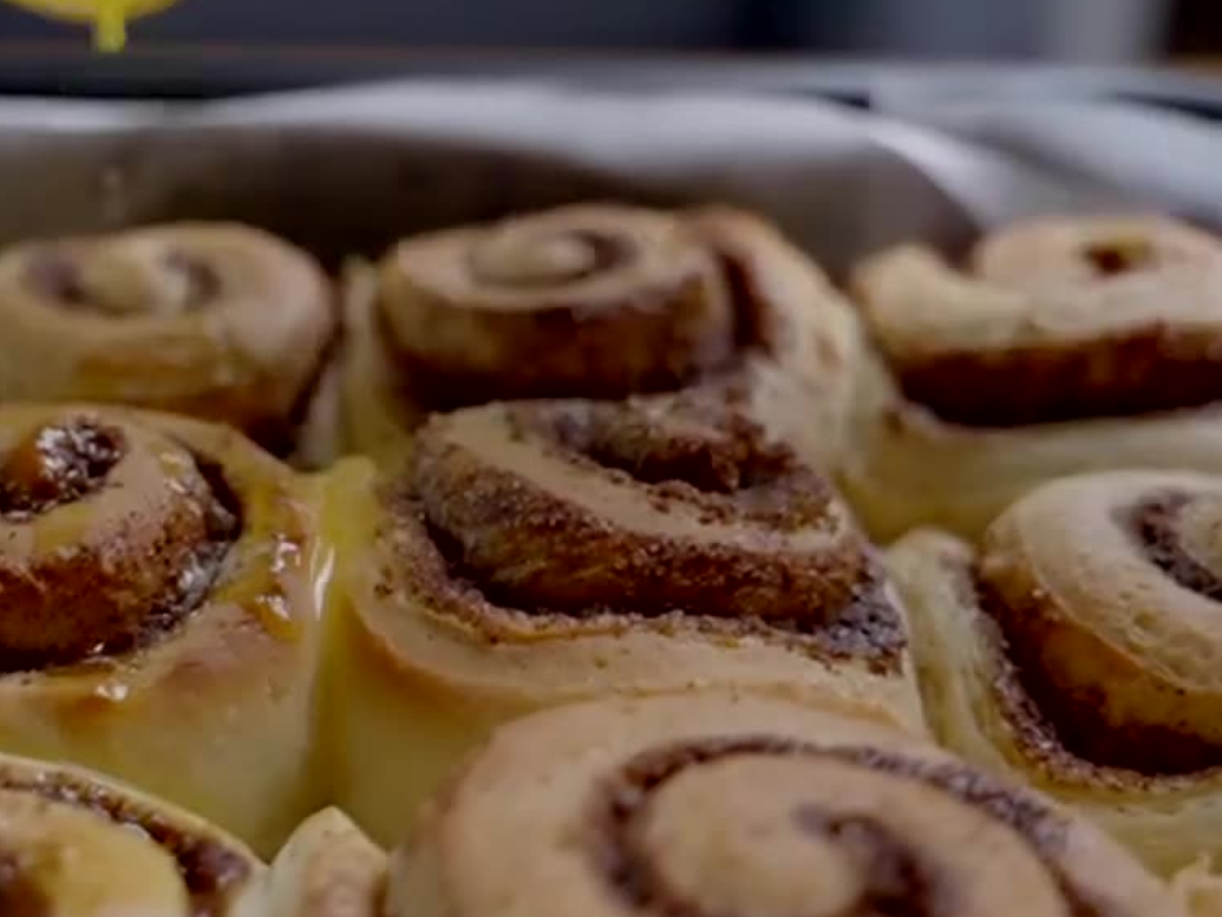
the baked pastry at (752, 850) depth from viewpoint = 12.5 in
